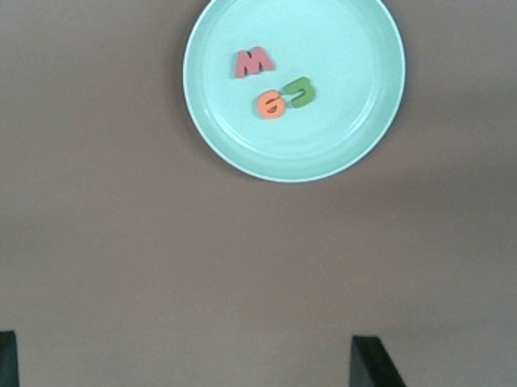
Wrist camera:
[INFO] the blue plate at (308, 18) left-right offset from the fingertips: right 8.8 centimeters
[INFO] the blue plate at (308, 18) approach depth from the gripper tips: 36.5 centimeters
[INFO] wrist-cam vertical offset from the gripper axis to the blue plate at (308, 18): up 13.0 centimeters
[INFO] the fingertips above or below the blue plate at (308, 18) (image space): below
